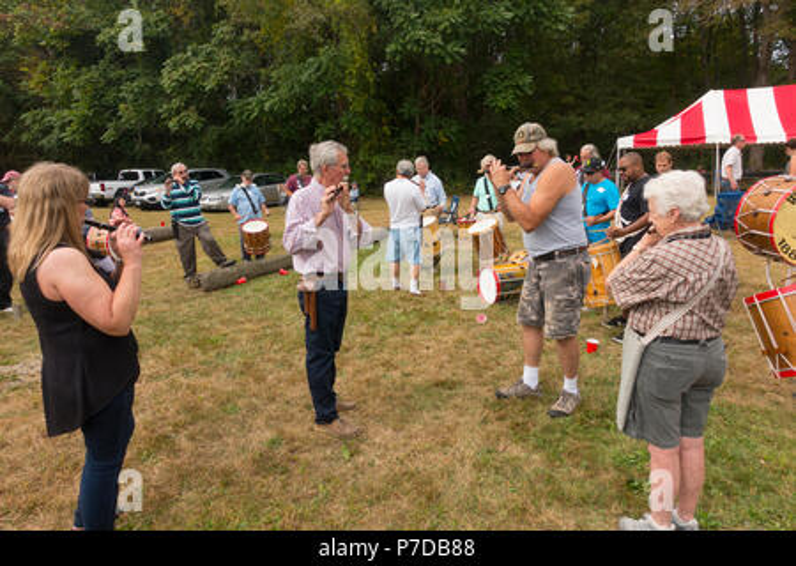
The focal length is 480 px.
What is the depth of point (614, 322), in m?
5.57
